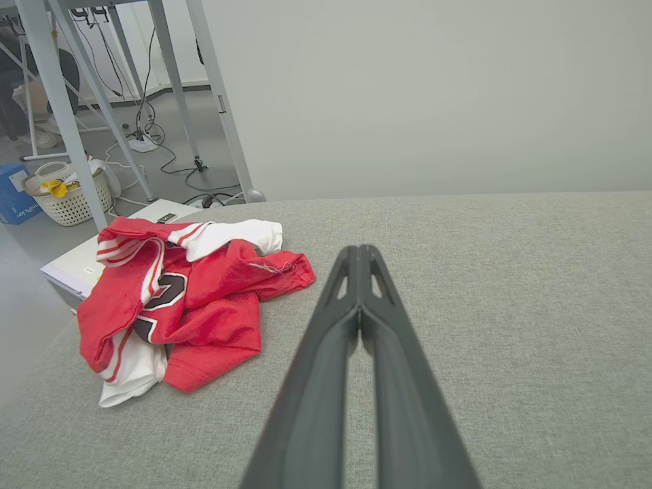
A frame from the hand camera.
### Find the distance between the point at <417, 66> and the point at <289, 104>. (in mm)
230

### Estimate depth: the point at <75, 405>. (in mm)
254

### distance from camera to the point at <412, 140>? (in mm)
588

